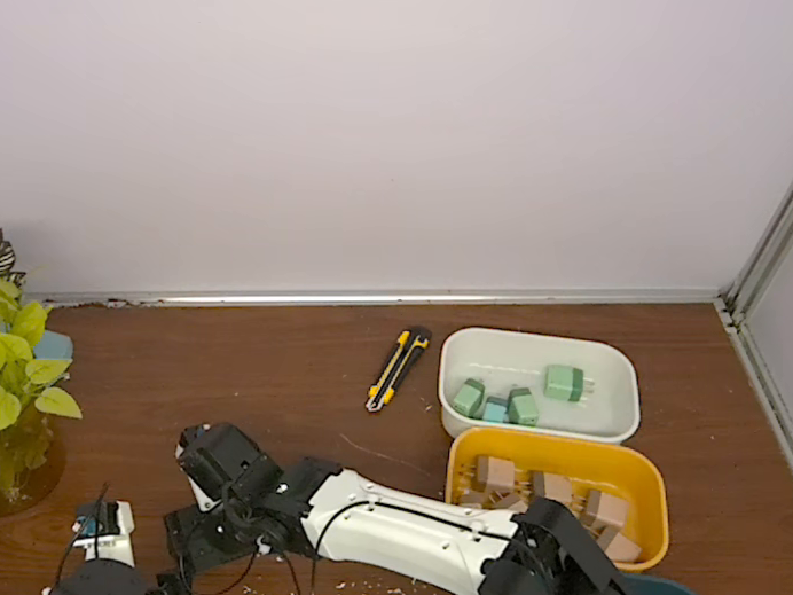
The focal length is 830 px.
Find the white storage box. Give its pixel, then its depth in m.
(527, 382), 1.111 m
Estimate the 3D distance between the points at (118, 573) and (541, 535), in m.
0.31
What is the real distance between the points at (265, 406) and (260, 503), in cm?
37.8
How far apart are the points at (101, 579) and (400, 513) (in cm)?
23.1
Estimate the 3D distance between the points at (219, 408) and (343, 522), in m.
0.48
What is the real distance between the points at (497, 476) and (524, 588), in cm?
46.6
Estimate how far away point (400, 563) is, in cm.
63.2
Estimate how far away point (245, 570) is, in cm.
74.4
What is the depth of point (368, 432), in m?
1.09
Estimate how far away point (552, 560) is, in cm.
61.0
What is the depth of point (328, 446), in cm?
107.5
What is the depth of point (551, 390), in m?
1.10
